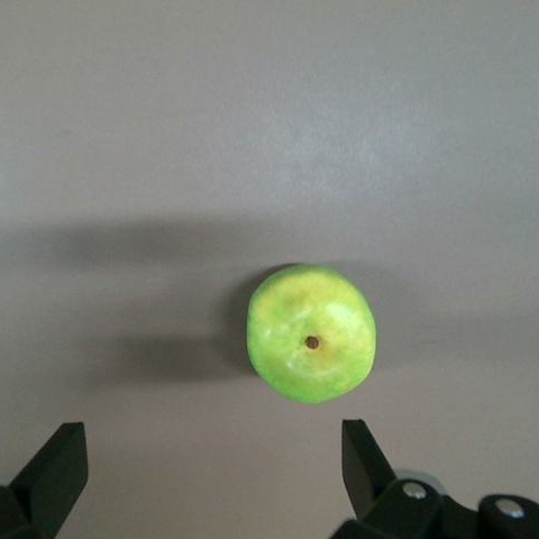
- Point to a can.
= Not in the image
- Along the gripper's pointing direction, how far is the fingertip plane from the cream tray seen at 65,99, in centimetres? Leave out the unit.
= Cream tray not found
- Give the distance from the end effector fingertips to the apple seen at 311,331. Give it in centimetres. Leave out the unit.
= 9.1
